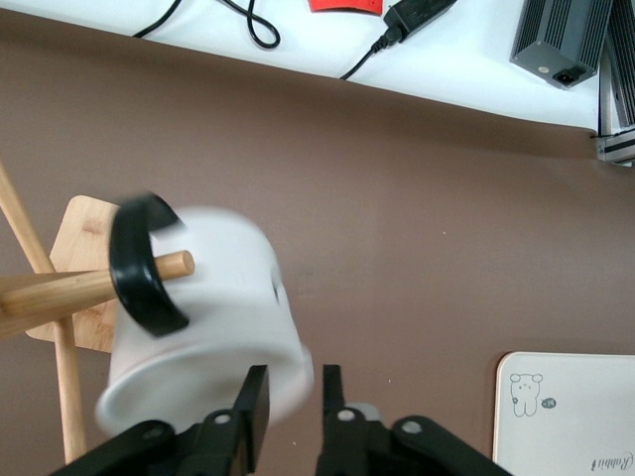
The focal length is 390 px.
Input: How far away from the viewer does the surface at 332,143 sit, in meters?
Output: 0.516 meters
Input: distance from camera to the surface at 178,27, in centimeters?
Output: 48.0 centimeters
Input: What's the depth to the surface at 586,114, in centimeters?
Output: 64.7 centimeters
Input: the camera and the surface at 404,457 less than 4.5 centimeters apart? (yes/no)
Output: no
